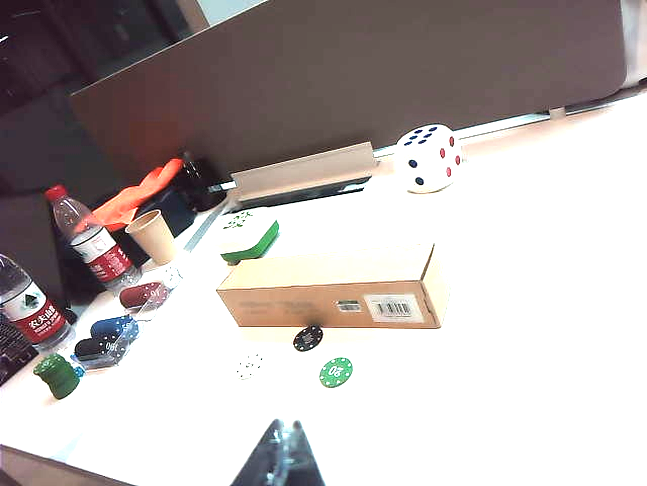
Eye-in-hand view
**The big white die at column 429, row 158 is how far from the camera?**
69.2 cm

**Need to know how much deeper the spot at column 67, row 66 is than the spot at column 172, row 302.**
103.6 cm

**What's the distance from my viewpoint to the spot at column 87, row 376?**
69.7 cm

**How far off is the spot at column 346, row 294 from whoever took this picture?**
51.1 cm

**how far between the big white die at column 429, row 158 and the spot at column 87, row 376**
61.1 cm

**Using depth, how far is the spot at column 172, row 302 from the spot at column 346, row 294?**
39.7 cm

